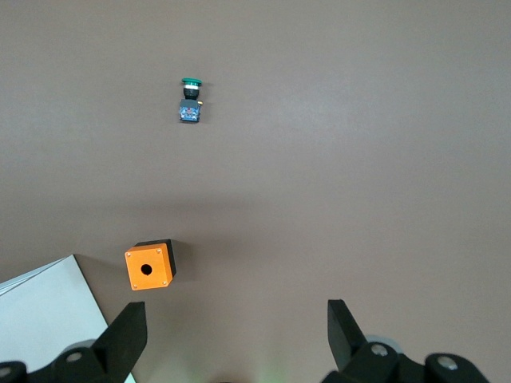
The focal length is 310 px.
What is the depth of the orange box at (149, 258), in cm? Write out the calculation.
Actual size ≈ 8.8 cm
Edges: (147, 242), (154, 287)
Size in the image = √((154 - 147)² + (287 - 242)²) = 46 px
Distance = focal length · actual size / size in the image = 310 · 8.8 / 46 = 59.3 cm
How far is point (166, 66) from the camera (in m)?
0.595
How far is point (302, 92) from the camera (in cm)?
60.0
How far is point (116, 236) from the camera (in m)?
0.645
